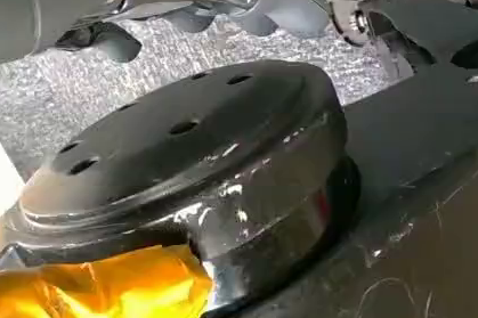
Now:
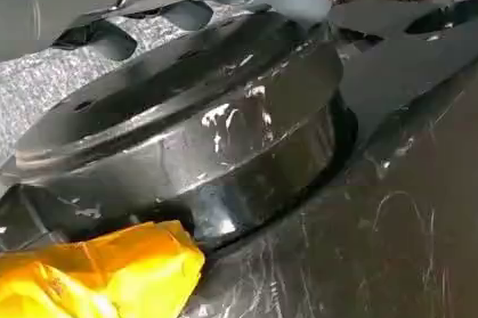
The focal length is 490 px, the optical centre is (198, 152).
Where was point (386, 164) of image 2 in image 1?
[376, 252]
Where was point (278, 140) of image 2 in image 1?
[255, 235]
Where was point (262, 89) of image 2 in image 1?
[239, 188]
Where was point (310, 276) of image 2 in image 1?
out of view
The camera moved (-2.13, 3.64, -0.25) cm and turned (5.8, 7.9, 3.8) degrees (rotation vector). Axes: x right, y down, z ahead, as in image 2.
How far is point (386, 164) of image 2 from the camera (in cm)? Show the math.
Match in image 1: (376, 252)
Lens distortion: small
Without the rotation = (376, 252) rotated by (-5.8, -7.9, -3.8) degrees = (314, 290)
Disparity in y = 290 − 164 = 126 px
Pixels from centre = 290 − 152 = 138 px
Depth = (focal length × move down − pixels from centre × move ahead) ÷ disparity = (490 × 3.64 − 138 × (-0.25)) ÷ 126 = (1783.6 − (-34.5)) ÷ 126 = 1818.1 ÷ 126 = 14.4 cm
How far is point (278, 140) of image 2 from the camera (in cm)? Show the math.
Match in image 1: (255, 235)
Lens distortion: small
Without the rotation = (255, 235) rotated by (-5.8, -7.9, -3.8) degrees = (195, 285)
Disparity in y = 285 − 140 = 145 px
Pixels from centre = 285 − 152 = 133 px
Depth = (focal length × move down − pixels from centre × move ahead) ÷ disparity = (490 × 3.64 − 133 × (-0.25)) ÷ 145 = (1783.6 − (-33.25)) ÷ 145 = 1816.85 ÷ 145 = 12.5 cm
